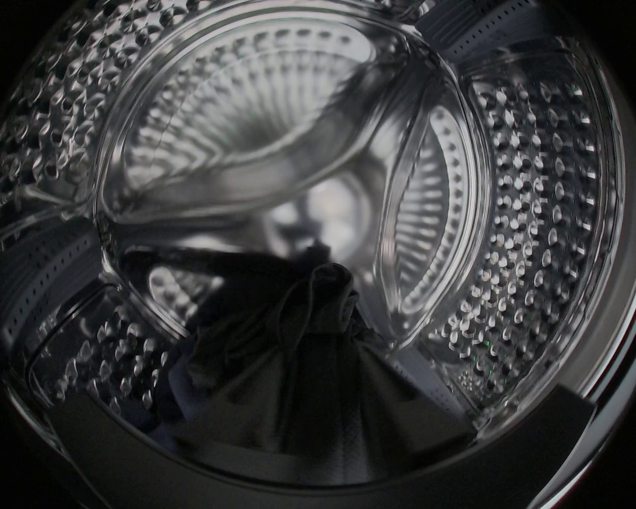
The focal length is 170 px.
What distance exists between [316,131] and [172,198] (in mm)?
139

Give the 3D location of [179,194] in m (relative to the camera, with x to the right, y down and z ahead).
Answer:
(-0.122, -0.053, 0.123)

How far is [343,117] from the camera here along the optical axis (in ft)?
0.376

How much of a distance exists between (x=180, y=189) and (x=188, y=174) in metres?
0.016

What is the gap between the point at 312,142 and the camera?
116mm

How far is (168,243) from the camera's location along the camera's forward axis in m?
0.138

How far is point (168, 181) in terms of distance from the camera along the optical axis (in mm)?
118

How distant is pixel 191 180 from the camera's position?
11.9 centimetres

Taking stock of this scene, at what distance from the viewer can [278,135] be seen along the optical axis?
4.51 inches

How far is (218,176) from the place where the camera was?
11.9 cm

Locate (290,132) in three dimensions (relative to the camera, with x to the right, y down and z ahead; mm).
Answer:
(-20, -93, 114)

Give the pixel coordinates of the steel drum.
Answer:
(530,199)

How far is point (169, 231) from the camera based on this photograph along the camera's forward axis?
0.134m

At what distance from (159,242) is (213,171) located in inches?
3.76
